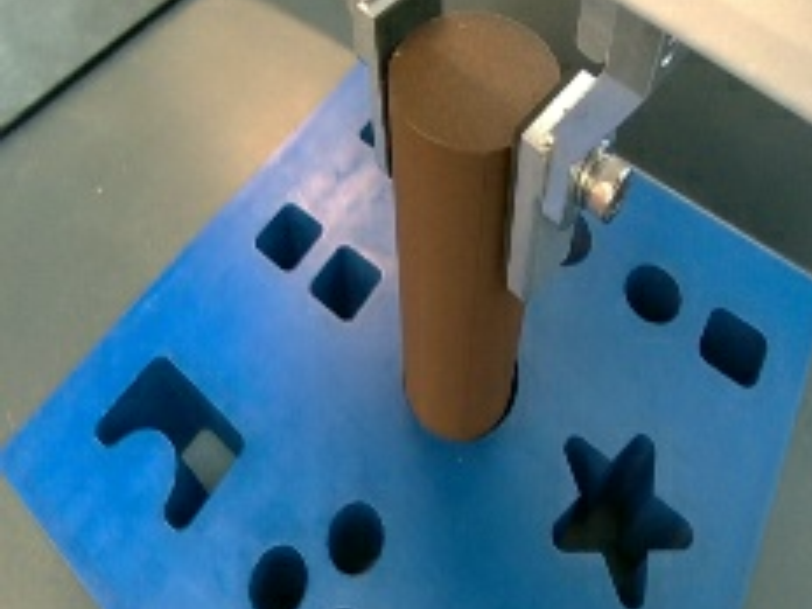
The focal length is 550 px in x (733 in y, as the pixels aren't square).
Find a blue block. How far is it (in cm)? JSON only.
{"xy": [323, 575], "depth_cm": 17.4}
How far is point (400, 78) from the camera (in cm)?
12.2
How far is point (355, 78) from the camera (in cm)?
28.0
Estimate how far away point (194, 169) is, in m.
0.325
